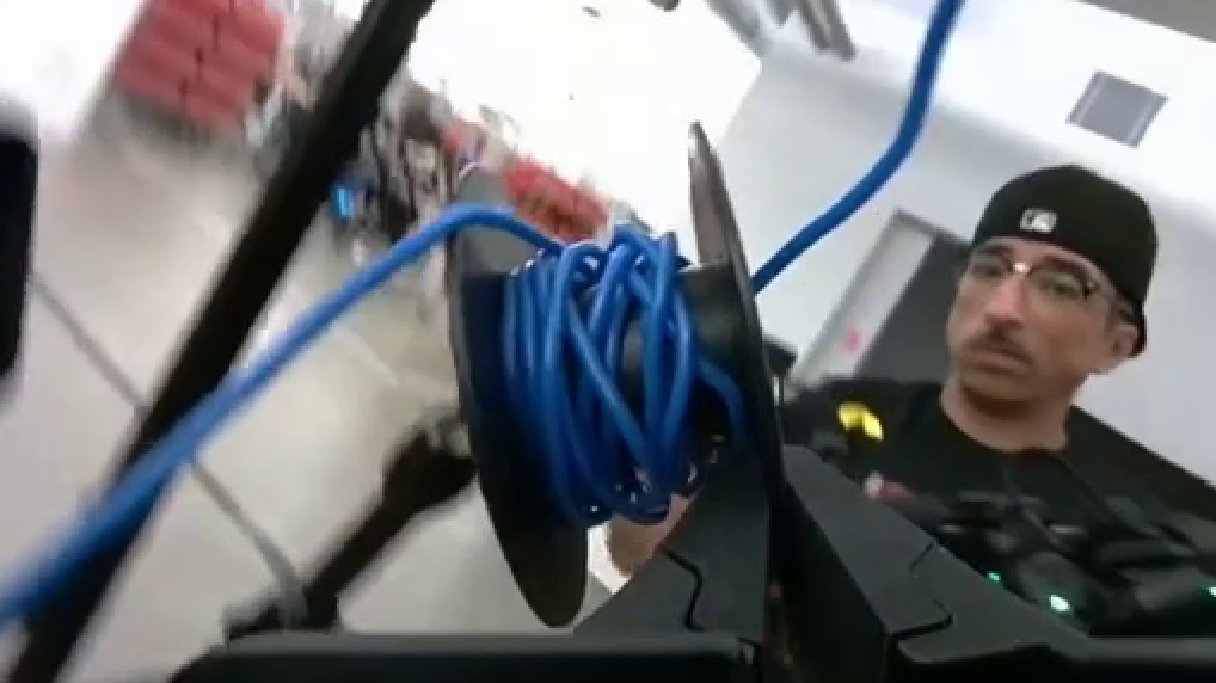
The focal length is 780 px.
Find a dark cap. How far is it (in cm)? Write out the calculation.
Position in the image: (1066, 208)
Edges: (1005, 186), (1150, 282)
Size in the image = sqrt((1150 - 1005)^2 + (282 - 186)^2) = 174 px
Actual size: about 15.0 cm
Distance = focal length * actual size / size in the image = 780 * 15.0 / 174 = 67.2 cm
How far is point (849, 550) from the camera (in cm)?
7.3
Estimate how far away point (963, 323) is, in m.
0.721
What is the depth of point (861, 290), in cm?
343.8
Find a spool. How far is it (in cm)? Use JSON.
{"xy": [541, 540], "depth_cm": 11.1}
